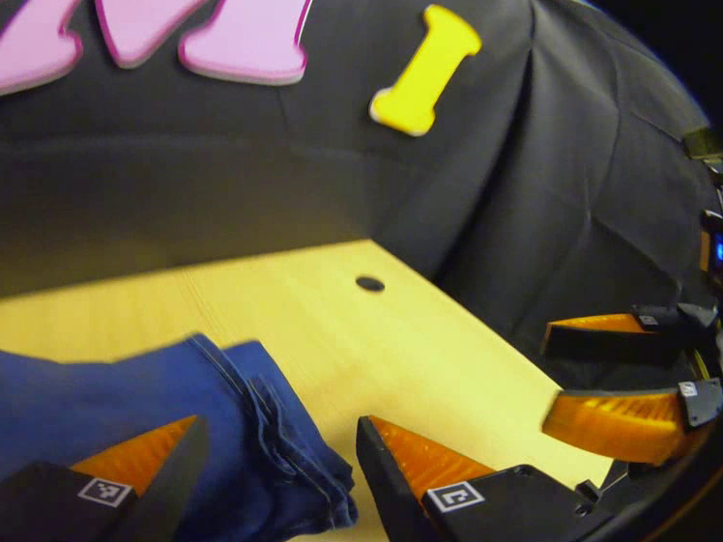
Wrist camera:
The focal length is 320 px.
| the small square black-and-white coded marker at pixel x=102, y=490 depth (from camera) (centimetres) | 4 |
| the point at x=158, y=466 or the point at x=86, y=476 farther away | point at x=158, y=466 |
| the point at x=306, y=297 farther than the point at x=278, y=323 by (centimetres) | 7 |
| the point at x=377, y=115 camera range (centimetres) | 41 |
